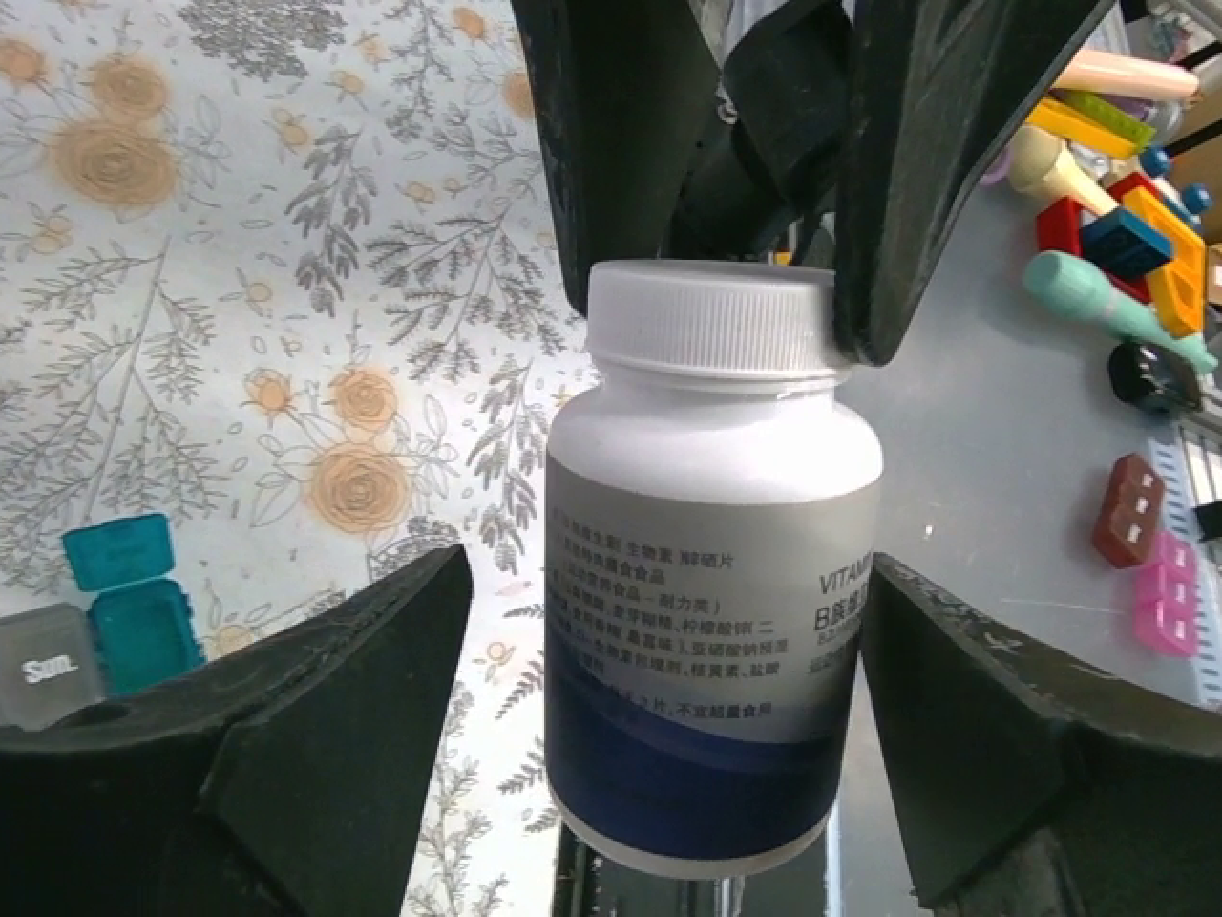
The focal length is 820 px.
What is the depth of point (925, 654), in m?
0.110
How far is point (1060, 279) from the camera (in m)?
0.611
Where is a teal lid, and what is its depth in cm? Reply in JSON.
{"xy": [117, 553], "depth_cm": 25.9}
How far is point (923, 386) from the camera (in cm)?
55.1
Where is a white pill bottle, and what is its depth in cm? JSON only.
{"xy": [715, 463], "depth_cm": 10.0}
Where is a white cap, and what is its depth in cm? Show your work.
Position in the image: (715, 319)
Edge pixels: (589, 314), (830, 324)
Apparent span = sqrt((830 - 589)**2 + (324 - 314)**2) = 241 px
Real span ~ 3.1 cm
Depth = focal length * real span / apparent span = 820 * 3.1 / 241 = 10.5 cm
